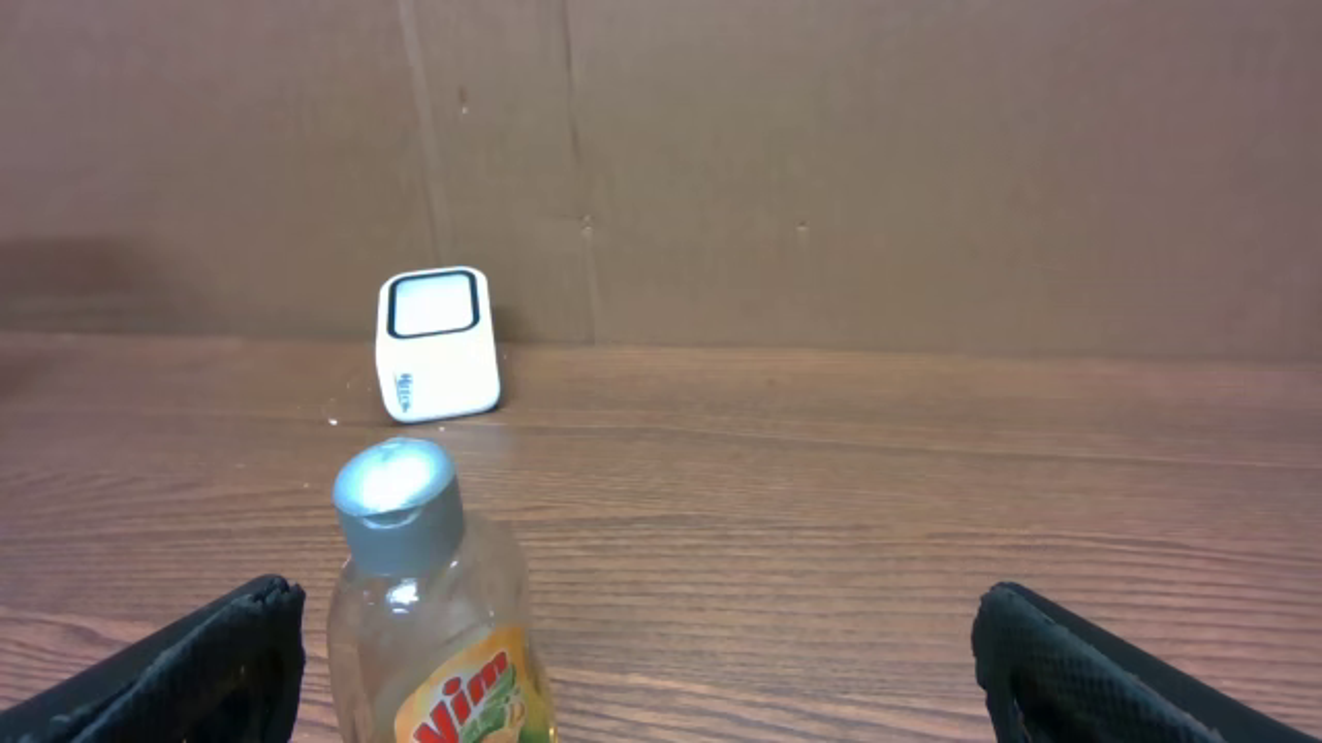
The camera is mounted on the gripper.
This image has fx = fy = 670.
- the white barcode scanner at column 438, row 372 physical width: 86 millimeters.
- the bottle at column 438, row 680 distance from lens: 178 millimeters.
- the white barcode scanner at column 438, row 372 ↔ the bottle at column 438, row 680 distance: 359 millimeters.
